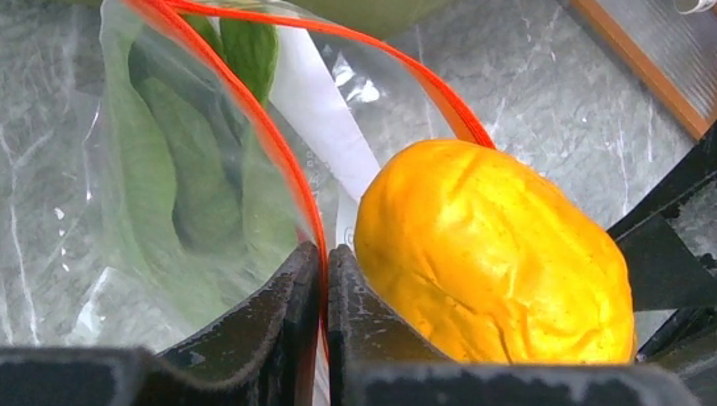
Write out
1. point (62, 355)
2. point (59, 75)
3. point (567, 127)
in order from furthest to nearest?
point (567, 127)
point (59, 75)
point (62, 355)

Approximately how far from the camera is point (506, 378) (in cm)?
3.4

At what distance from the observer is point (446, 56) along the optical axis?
47.3cm

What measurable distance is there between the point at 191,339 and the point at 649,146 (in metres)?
0.601

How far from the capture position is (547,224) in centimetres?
14.3

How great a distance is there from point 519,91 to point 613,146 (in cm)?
12.5

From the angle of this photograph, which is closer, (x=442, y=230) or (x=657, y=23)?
(x=442, y=230)

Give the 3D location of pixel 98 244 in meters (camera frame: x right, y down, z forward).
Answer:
(-0.150, 0.024, 0.325)

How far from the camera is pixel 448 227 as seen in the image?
0.454 feet

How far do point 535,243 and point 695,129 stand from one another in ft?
1.843

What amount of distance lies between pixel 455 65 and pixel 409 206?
35.8cm

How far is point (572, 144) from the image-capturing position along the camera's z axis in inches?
20.91

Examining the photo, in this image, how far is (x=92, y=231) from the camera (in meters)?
0.325

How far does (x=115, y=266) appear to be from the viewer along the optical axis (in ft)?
1.077

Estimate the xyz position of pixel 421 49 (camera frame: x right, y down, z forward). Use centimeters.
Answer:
(5.1, -12.5, 46.0)

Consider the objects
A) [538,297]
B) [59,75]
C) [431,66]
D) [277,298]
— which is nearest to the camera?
[277,298]

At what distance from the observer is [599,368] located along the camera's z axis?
1.37 inches

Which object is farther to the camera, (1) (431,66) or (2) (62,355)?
(1) (431,66)

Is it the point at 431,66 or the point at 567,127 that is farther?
the point at 567,127

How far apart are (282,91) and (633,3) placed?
55.6cm

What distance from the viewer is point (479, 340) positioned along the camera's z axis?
13.3 cm

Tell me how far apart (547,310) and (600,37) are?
0.522 meters

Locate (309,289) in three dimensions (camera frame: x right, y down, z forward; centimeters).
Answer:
(-1.0, 1.7, 11.4)
